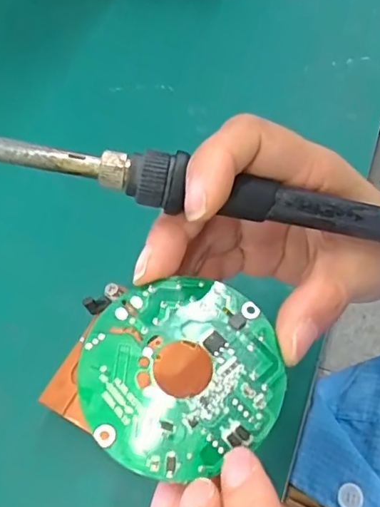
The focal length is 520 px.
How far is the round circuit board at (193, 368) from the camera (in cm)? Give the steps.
Endpoints: (75, 380), (287, 380)
True size ≈ 6.9 cm
Size in the image = 287 − 75 = 212 px
Distance from the camera = focal length × true size ÷ size in the image = 520 × 6.9 ÷ 212 = 16.9 cm
